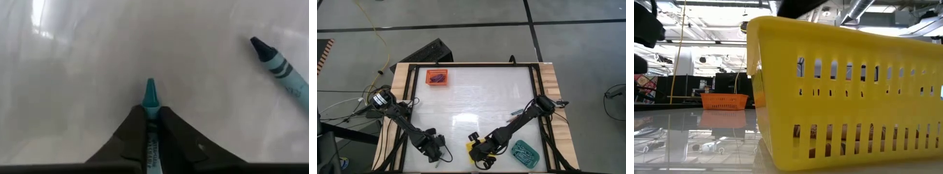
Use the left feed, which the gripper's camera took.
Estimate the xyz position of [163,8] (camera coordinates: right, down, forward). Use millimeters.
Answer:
(4, -34, 99)

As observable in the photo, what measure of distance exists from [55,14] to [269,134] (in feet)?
0.388

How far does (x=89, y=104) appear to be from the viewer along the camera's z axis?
4.14 inches

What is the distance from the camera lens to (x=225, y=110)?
0.115m

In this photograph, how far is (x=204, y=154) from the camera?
0.066 metres

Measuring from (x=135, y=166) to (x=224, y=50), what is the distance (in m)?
0.084

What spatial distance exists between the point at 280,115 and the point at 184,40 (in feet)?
0.203

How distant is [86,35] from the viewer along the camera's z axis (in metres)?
0.097

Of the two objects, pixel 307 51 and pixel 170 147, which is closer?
pixel 170 147

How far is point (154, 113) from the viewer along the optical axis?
9.9 centimetres

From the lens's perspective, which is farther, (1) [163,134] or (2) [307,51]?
(2) [307,51]

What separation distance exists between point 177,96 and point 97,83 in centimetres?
3.8

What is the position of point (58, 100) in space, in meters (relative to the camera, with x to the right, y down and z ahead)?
(-0.045, 0.007, 0.103)

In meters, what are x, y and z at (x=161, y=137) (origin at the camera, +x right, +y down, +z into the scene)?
(0.003, 0.019, 0.088)

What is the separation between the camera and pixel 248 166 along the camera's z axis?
0.038 metres

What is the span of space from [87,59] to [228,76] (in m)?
0.066

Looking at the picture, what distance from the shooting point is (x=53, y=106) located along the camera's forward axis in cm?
10.3

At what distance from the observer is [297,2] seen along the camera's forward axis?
10.5 cm

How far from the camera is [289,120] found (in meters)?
0.120

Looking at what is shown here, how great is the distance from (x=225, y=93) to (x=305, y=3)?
0.053 metres
